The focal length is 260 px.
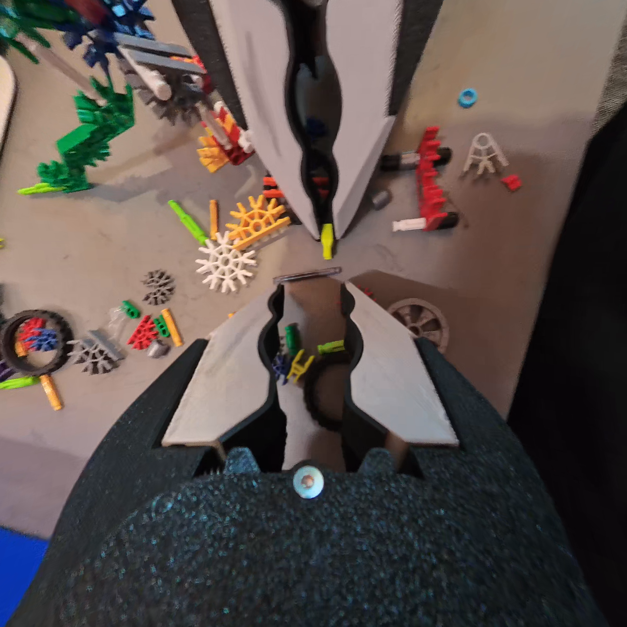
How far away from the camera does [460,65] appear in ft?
0.52

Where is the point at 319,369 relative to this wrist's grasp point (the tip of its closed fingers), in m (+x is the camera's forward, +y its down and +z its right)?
(0.003, 0.048, 0.004)

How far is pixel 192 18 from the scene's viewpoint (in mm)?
92

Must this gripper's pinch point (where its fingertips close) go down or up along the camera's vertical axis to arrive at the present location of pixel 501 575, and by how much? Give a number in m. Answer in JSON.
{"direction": "down", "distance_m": 0.055}

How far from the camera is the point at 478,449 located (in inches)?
2.38

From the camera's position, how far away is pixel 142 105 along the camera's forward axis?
0.18m

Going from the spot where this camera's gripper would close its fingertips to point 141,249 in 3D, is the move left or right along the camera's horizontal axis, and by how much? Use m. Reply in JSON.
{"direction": "left", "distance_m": 0.115}

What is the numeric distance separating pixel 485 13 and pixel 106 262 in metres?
0.28

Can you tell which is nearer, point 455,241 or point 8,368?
point 455,241

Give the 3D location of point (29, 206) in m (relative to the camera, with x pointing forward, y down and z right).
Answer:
(0.186, -0.075, -0.200)

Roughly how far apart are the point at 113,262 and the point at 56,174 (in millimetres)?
60

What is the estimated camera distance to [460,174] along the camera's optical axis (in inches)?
6.05

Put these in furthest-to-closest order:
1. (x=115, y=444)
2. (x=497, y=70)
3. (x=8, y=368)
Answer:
(x=8, y=368) > (x=497, y=70) > (x=115, y=444)

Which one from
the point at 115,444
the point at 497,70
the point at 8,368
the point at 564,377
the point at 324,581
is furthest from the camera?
the point at 8,368

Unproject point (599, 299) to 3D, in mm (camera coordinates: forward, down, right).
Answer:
(121, -6, 131)

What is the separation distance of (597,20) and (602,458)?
23.5 centimetres

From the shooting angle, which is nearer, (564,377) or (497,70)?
(564,377)

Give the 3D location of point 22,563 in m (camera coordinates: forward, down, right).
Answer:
(0.154, 0.147, -0.171)

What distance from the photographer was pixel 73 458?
17.3cm

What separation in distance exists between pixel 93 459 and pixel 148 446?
0.01m

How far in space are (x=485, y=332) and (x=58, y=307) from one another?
0.27m

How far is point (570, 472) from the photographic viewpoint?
130 mm

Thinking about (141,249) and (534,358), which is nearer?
(534,358)

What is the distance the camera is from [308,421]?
157 mm

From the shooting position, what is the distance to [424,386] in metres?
0.08

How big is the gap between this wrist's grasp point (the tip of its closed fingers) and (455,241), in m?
0.09

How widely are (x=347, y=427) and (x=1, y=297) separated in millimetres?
257
